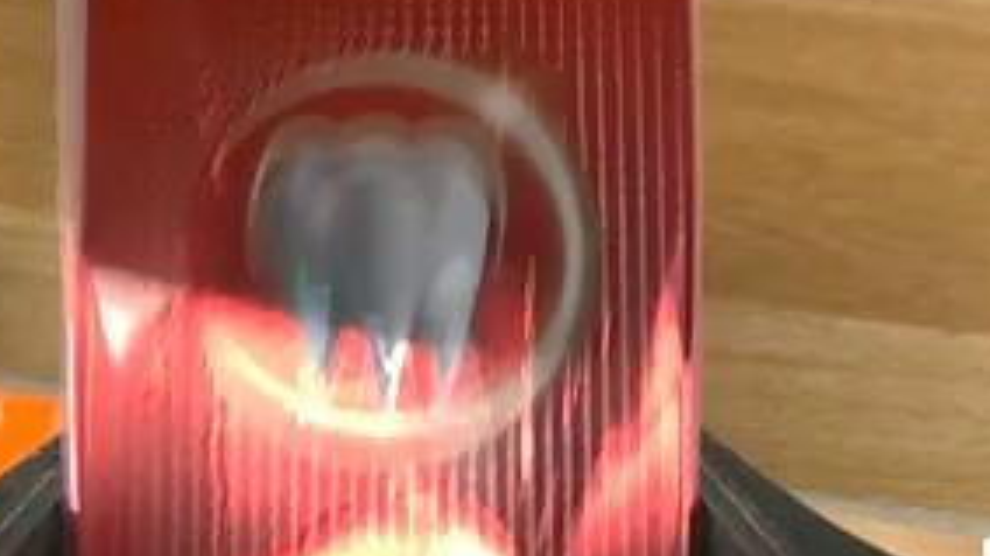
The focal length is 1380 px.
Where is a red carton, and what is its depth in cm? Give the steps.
Pixel: (383, 54)
Opposite edges: (68, 110), (694, 110)
Span in pixels = 694 - 68 = 626 px
Real span ≈ 5.2 cm
Depth = focal length · real span / span in pixels = 1380 · 5.2 / 626 = 11.5 cm
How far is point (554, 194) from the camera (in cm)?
11.4
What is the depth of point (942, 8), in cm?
17.6
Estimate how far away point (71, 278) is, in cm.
11.4
